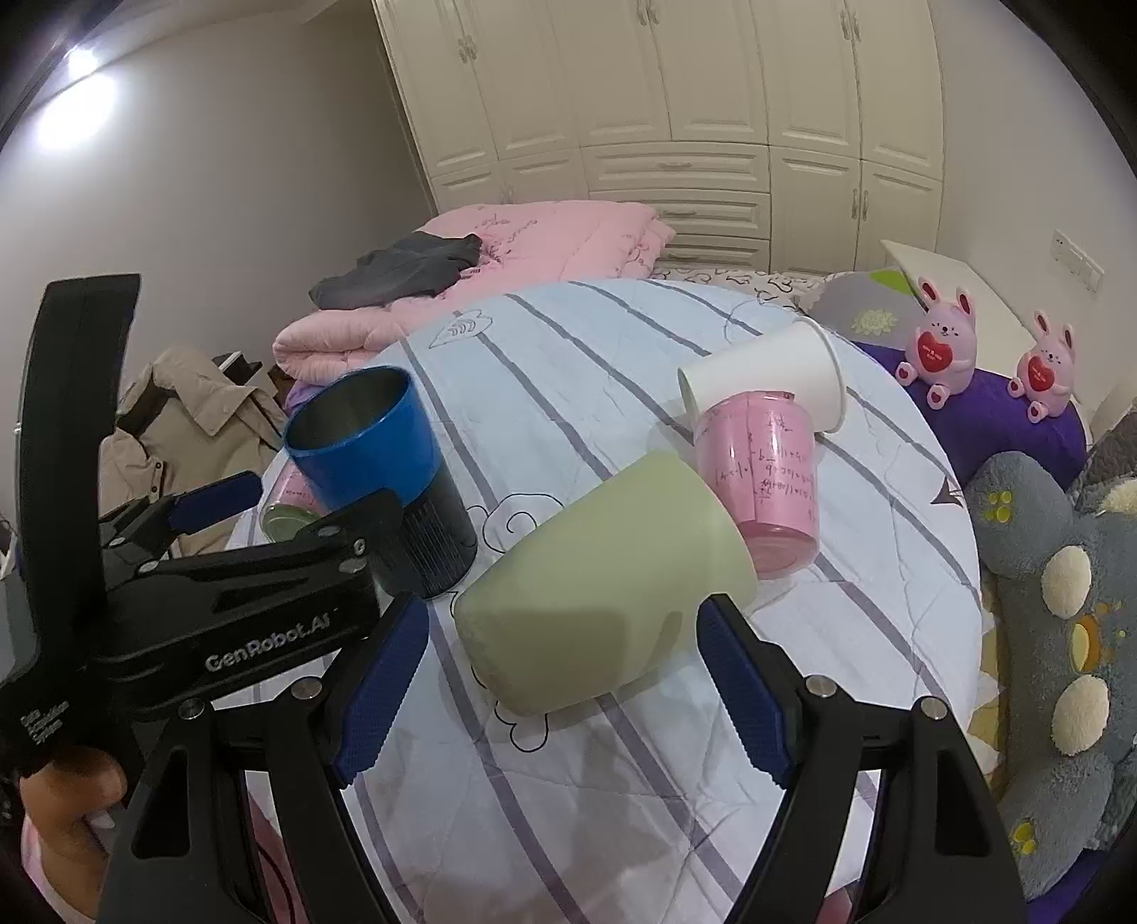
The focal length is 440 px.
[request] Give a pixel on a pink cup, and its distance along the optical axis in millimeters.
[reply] (761, 484), 170 millimetres
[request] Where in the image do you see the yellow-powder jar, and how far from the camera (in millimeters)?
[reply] I can't find the yellow-powder jar in this picture.
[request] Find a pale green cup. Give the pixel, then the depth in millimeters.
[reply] (605, 583), 145 millimetres
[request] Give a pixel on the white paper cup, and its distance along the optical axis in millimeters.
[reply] (768, 377), 213 millimetres
